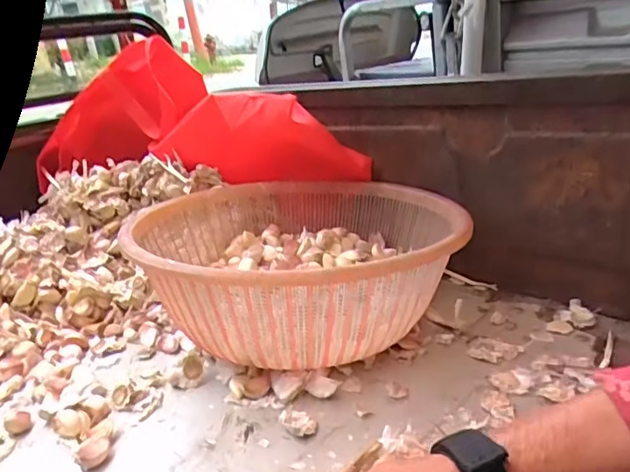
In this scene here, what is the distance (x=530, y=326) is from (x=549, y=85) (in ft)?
0.818

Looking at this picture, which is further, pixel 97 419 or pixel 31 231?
pixel 31 231

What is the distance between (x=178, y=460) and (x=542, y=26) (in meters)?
0.814

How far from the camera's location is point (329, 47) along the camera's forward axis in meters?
2.412

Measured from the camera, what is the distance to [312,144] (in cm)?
71.5

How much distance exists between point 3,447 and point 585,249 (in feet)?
1.968

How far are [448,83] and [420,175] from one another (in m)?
0.121

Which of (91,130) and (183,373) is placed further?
(91,130)

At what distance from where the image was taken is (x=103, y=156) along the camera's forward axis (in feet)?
2.989

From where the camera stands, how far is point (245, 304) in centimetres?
44.3

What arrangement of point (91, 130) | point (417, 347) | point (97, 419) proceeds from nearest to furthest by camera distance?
1. point (97, 419)
2. point (417, 347)
3. point (91, 130)

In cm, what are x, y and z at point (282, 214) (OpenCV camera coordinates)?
(-4.7, -3.1, 77.7)

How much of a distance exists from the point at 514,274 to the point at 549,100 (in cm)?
22.0

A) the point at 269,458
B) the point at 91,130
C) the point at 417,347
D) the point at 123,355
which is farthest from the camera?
the point at 91,130

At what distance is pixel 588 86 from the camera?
0.503 m

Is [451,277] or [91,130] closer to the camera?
[451,277]

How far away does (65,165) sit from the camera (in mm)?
898

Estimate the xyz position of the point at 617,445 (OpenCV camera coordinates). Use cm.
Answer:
(14.2, 9.9, 25.4)

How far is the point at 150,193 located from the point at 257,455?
0.487m

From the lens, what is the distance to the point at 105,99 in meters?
0.922

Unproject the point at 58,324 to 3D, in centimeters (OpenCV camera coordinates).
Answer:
(-33.0, 11.4, 69.4)

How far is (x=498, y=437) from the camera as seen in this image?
0.271m

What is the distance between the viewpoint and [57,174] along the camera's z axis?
2.919 feet
